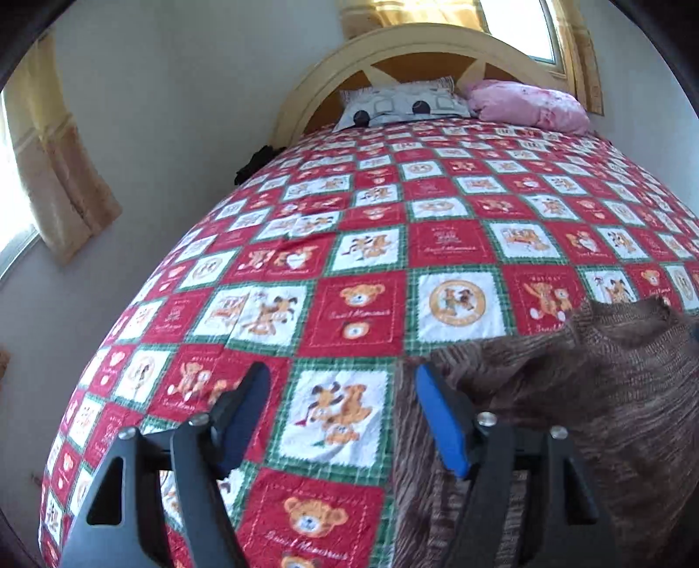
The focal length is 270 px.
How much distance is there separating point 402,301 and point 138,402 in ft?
0.991

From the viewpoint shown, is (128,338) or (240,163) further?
(240,163)

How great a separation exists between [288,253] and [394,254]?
14.2cm

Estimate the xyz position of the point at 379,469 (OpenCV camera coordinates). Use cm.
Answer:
(2.4, 10.8, 14.2)

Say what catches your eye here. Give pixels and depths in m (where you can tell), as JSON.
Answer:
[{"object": "arched headboard", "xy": [393, 47]}, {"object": "grey pillow", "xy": [402, 102], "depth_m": 0.897}, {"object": "pink pillow", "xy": [524, 107], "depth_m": 0.672}]

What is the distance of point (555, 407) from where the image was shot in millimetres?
120

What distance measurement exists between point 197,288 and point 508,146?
0.770m

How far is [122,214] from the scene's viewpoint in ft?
2.888

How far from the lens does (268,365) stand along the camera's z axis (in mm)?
225

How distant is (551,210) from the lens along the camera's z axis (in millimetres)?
284

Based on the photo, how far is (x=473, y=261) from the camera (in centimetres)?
24.3

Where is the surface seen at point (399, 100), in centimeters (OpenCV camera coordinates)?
(25.0, -84.2, 89.9)

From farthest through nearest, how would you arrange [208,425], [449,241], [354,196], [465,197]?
[354,196], [465,197], [449,241], [208,425]

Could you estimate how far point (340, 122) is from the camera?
102.7 centimetres

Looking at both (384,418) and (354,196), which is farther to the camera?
(354,196)

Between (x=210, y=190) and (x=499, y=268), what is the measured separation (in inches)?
67.20

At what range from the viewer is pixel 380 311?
233 millimetres

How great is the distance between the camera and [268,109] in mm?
1240
